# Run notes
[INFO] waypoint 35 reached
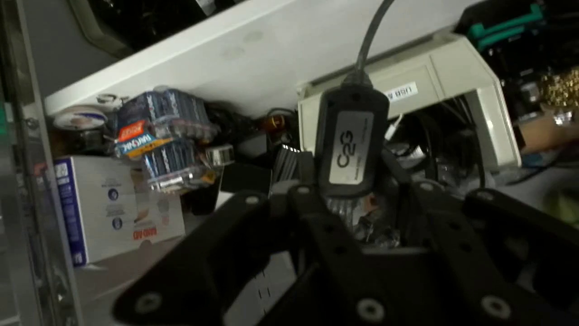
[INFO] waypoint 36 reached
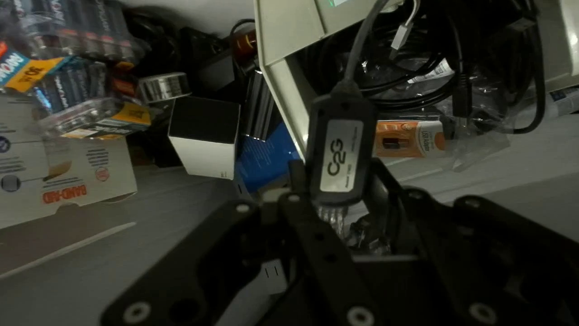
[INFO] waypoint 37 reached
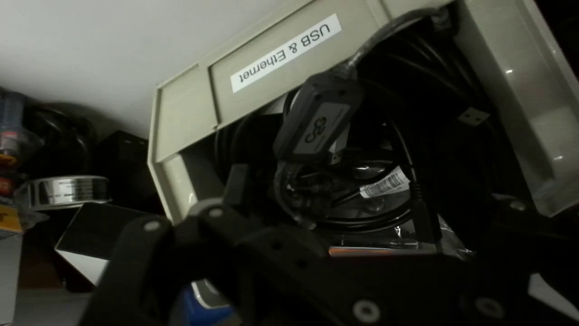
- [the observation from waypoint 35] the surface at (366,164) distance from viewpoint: 158 millimeters.
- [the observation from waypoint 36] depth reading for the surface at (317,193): 160 millimeters.
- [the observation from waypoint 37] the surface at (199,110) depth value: 194 millimeters.
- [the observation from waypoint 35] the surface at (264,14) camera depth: 252 millimeters.
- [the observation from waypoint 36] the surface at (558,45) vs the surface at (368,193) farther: The surface at (558,45).
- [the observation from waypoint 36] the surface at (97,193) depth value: 295 millimeters.
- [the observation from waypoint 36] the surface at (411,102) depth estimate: 308 millimeters.
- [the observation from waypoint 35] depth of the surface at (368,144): 155 millimeters.
